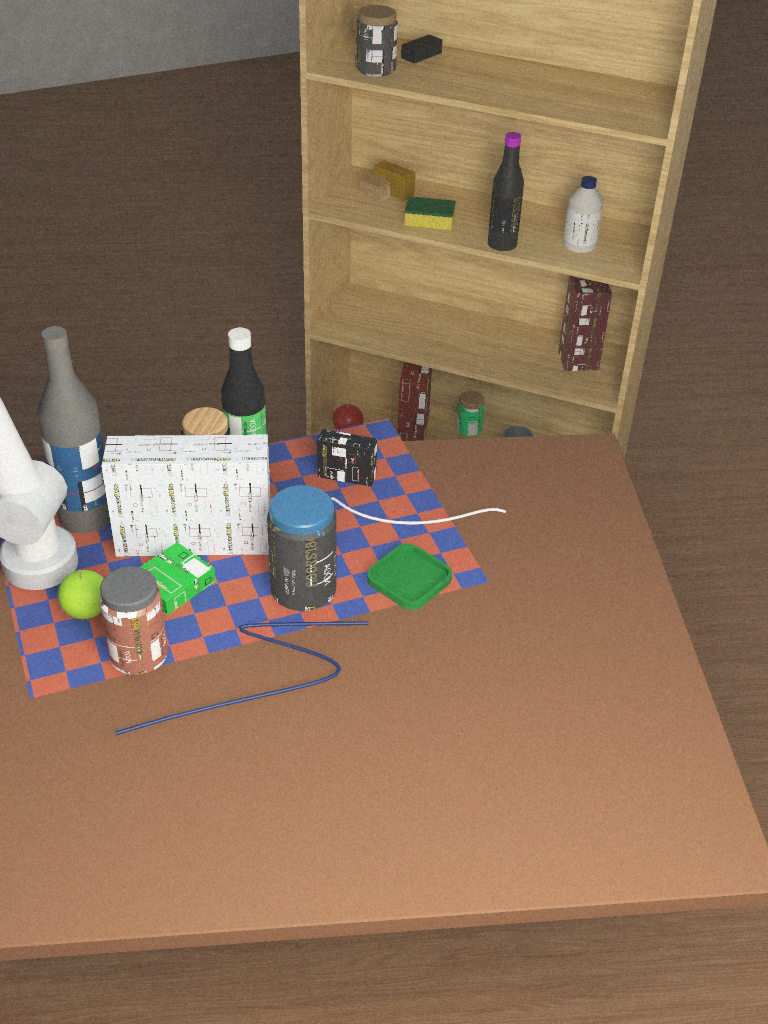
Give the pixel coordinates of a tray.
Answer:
(409, 576)

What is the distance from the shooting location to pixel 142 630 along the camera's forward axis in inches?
57.98

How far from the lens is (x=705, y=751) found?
57.69 inches

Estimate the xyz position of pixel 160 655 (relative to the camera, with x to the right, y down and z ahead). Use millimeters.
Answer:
(-272, 175, 1522)

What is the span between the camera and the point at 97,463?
1653mm

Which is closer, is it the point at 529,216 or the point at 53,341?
the point at 53,341

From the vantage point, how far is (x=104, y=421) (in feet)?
9.980

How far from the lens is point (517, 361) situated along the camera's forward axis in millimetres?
2738

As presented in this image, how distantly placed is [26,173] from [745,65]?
272.4cm

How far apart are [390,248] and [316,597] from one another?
4.776 ft

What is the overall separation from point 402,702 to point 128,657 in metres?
0.333

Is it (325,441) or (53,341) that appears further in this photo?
(325,441)

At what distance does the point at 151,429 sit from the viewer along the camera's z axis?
3.024 meters

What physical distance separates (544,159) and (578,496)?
1.061m

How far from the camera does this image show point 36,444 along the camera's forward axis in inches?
116.89

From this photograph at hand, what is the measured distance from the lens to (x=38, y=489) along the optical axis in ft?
5.123

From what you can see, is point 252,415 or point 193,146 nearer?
point 252,415

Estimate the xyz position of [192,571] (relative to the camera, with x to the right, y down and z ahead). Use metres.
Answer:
(-0.249, 0.077, 1.625)
